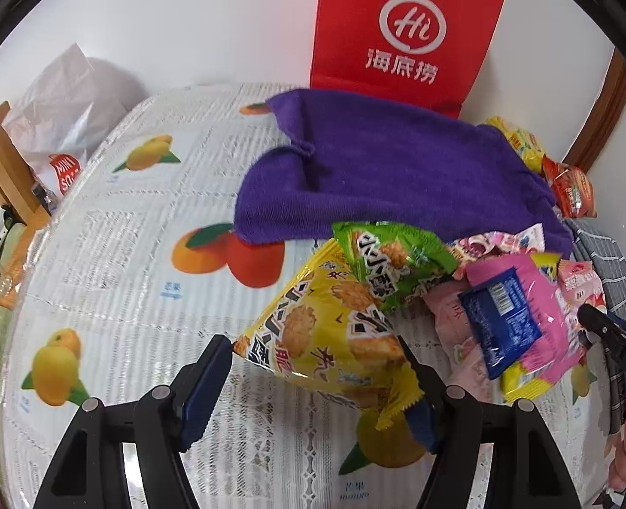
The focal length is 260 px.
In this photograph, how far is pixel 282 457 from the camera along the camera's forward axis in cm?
11.2

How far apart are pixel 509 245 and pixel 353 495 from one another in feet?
0.70

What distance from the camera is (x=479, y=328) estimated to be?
0.14m

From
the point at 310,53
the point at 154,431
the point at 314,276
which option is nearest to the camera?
the point at 154,431

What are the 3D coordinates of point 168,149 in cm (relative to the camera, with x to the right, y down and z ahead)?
(-15.9, -12.0, 24.7)

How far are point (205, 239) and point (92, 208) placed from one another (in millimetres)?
143

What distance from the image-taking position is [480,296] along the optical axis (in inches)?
5.99

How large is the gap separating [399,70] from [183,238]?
0.32 metres

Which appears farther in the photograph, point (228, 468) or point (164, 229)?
point (164, 229)

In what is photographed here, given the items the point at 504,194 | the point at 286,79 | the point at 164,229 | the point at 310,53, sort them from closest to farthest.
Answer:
the point at 164,229, the point at 504,194, the point at 310,53, the point at 286,79

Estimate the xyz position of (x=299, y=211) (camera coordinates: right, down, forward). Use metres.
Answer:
(-0.009, -0.028, 0.174)

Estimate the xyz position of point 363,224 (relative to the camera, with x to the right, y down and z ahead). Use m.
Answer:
(0.033, -0.020, 0.173)

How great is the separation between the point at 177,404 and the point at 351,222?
0.15m

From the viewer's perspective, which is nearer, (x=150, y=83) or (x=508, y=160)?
(x=508, y=160)

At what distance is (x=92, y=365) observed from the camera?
0.12m

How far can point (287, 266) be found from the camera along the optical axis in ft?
0.59

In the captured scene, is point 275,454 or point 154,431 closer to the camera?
point 154,431

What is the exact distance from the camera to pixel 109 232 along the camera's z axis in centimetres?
18.0

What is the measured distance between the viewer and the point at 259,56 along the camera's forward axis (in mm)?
342

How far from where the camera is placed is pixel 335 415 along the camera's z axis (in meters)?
0.13

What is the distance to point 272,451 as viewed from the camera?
114 mm

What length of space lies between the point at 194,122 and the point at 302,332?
0.32 meters

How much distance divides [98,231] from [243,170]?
148mm
